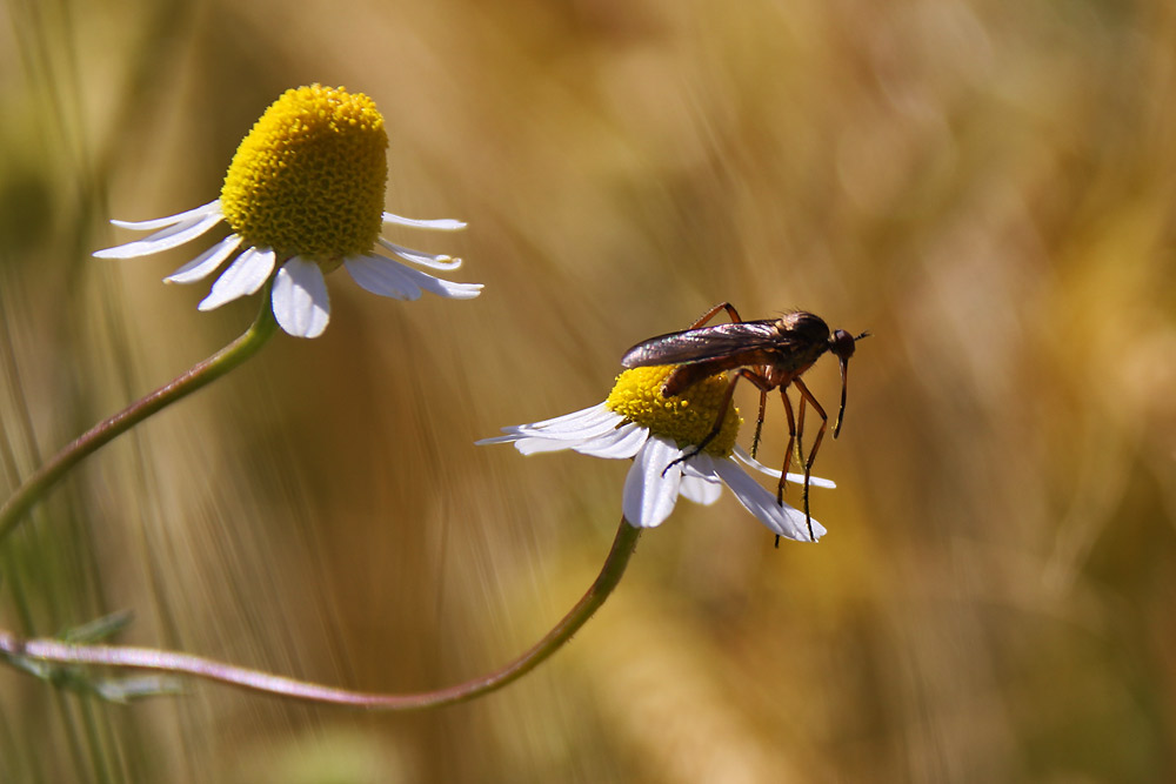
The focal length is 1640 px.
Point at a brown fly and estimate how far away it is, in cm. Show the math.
Pixel: (757, 366)
Edges: (652, 337), (844, 408)
Size in pixels = √((844 - 652)² + (408 - 337)²) = 205 px
True size ≈ 1.0 cm
Distance = focal length · true size / size in pixels = 1640 · 1.0 / 205 = 8.0 cm
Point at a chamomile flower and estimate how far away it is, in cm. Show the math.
Pixel: (302, 215)
Edges: (94, 254), (461, 222)
Size in pixels = √((461 - 94)² + (254 - 222)²) = 368 px
True size ≈ 1.8 cm
Distance = focal length · true size / size in pixels = 1640 · 1.8 / 368 = 8.0 cm
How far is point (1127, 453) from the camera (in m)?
0.107
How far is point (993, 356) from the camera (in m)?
0.112
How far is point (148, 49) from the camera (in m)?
0.112
